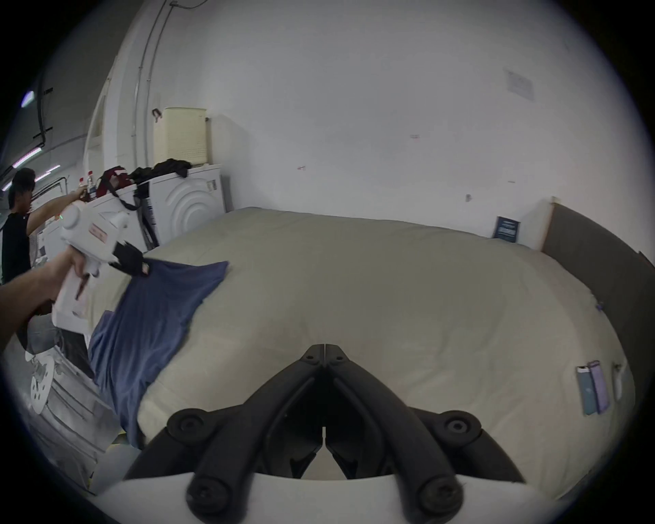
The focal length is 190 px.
Query: Can you tell how far the spot at 277,305 is from the camera?
Options: 86 mm | 40 mm | 186 mm | 399 mm
Result: 399 mm
Query: Can you tell how far the spot at 422,340 is from the camera?
Options: 143 mm | 311 mm | 674 mm
Result: 311 mm
Query: Can you tell how far the spot at 208,187 is from the camera?
Options: 678 mm | 2612 mm | 1666 mm | 1062 mm
Result: 1062 mm
Query: Can you tell how far the spot at 183,307 is from the camera?
Options: 372 mm | 195 mm | 710 mm
Result: 372 mm
Query: Can you tell how far the spot at 300,304 is from the camera?
Options: 404 mm | 46 mm | 195 mm | 94 mm
Result: 404 mm
Query: Can you tell how far the spot at 241,331 is from the camera?
Options: 878 mm | 332 mm | 540 mm | 1427 mm
Result: 332 mm
Query: Report the depth value at the spot at 295,244.
Options: 346 mm | 673 mm
Result: 673 mm
Query: Determine the distance from the spot at 208,187 to the spot at 295,244.
Options: 5052 mm | 893 mm | 1591 mm | 2835 mm
Result: 893 mm
